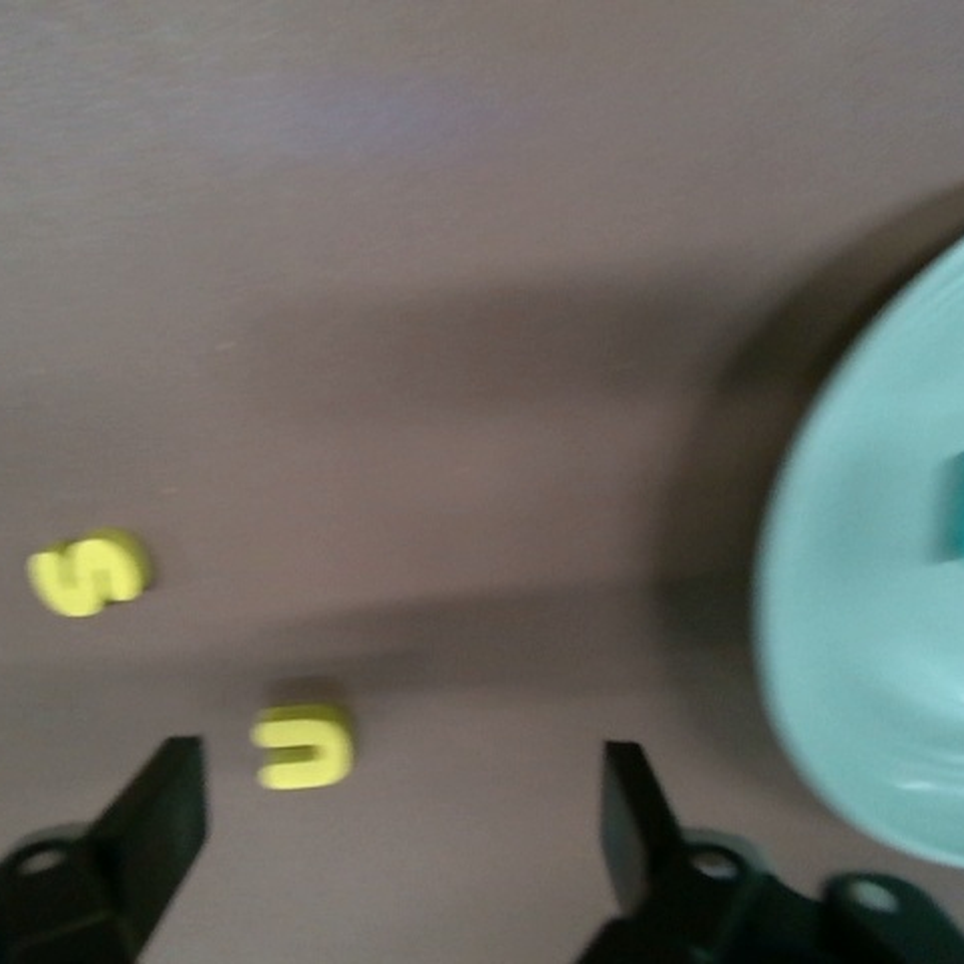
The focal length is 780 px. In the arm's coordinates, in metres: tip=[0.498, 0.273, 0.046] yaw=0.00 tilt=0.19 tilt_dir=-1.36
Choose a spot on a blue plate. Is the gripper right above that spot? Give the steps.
Blue plate: pixel (930, 663)
Where the gripper would land: (411, 640)
Gap right in the image ≈ 0.148 m
Gap up in the image ≈ -0.010 m
Image right, in the arm's axes = (cos(yaw), sin(yaw)) = (cos(0.00), sin(0.00)) = (1.000, 0.000)
Image up, in the arm's axes = (-sin(yaw), cos(yaw)) = (0.000, 1.000)
Move = gap right × image right + gap up × image up = 0.148 × (1.000, 0.000) + (-0.010) × (0.000, 1.000) = (0.148, -0.010) m
Target = tip + move = (0.498, 0.273) + (0.148, -0.010) = (0.646, 0.263) m
Distance to move = √(0.148² + (-0.010)²) = 0.148 m
Lined up (within 0.02 m)? 0.148 ≥ 0.02, so no
